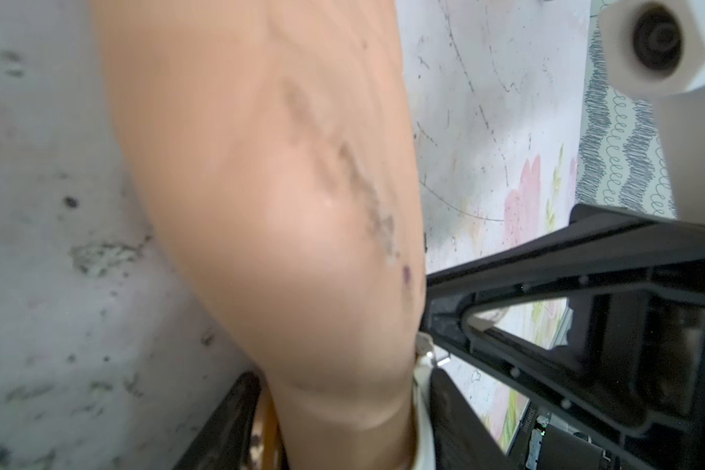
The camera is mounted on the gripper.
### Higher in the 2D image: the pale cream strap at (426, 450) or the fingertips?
The fingertips

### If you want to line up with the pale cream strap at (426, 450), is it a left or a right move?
Right

